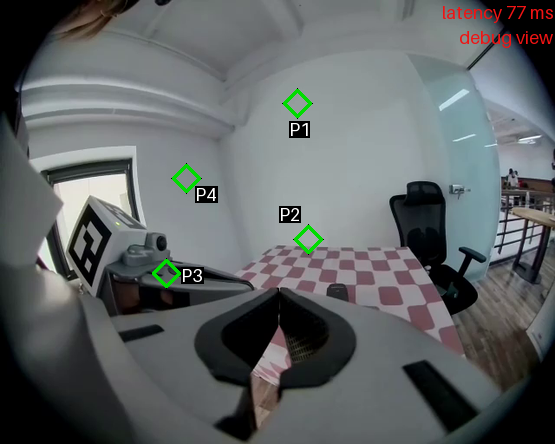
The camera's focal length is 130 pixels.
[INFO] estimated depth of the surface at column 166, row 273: 10.0 cm
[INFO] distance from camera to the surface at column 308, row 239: 133.5 cm
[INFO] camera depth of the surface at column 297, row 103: 101.4 cm
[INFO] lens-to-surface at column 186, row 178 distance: 116.5 cm
